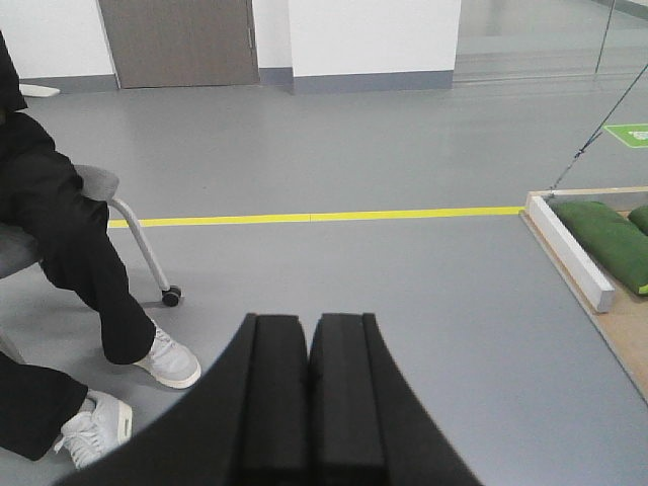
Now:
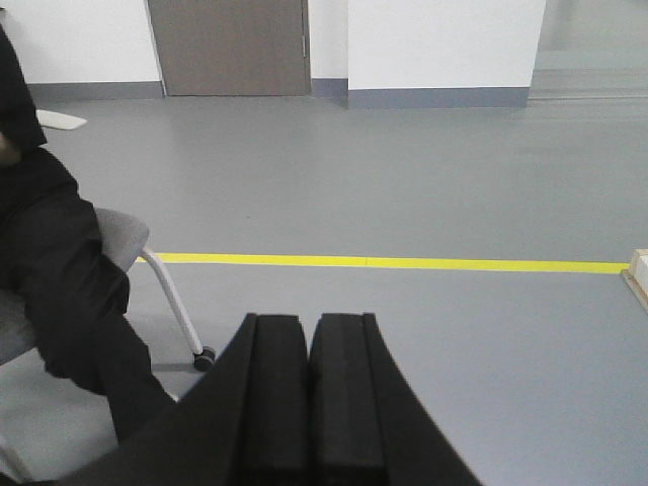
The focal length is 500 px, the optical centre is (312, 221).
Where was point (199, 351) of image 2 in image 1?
[167, 289]
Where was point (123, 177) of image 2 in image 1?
[84, 160]
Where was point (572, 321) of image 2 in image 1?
[477, 249]
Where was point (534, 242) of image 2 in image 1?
[451, 194]
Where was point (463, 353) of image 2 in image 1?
[388, 278]
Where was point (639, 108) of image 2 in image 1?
[548, 86]
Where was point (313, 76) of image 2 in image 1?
[260, 66]
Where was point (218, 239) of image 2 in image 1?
[178, 206]
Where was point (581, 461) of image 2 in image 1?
[477, 343]
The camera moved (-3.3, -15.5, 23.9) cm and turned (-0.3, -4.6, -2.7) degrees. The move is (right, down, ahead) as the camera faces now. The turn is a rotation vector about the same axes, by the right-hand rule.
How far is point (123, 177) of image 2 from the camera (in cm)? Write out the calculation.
Match in image 1: (84, 160)
Lens distortion: small
Corrected for the turn = (84, 160) rotated by (0.3, 4.6, 2.7) degrees = (134, 150)
Disparity in y = 150 - 177 = -27 px
Pixels from centre = 150 - 221 = -71 px
Depth = (focal length * move down - pixels from centre * move ahead) / disparity = (500 * (-15.5) - (-71) * 23.9) / (-27) = (-7750 - (-1696.9)) / (-27) = -6053.1 / (-27) = 224.2 cm
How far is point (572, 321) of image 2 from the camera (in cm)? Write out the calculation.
Match in image 1: (477, 249)
Lens distortion: small
Corrected for the turn = (477, 249) rotated by (0.3, 4.6, 2.7) degrees = (521, 256)
Disparity in y = 256 - 321 = -65 px
Pixels from centre = 256 - 221 = 35 px
Depth = (focal length * move down - pixels from centre * move ahead) / disparity = (500 * (-15.5) - 35 * 23.9) / (-65) = (-7750 - 836.5) / (-65) = -8586.5 / (-65) = 132.1 cm
